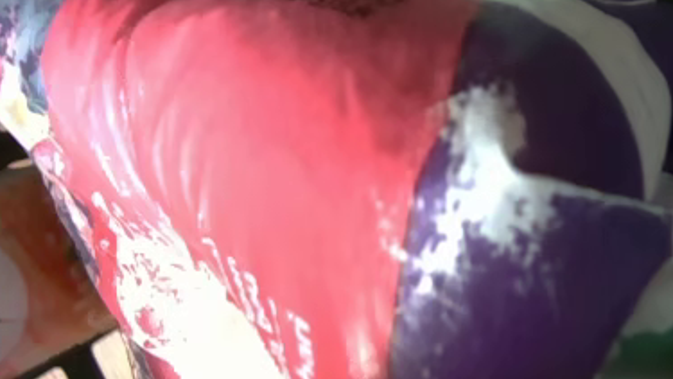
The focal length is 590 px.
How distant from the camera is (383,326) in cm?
6.4

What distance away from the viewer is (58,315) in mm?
168

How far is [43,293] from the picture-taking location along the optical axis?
0.538ft

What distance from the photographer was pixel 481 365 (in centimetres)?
5.9

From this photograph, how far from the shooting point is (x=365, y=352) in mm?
66

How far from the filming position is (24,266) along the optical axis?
16.1 centimetres

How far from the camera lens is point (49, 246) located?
16.5cm
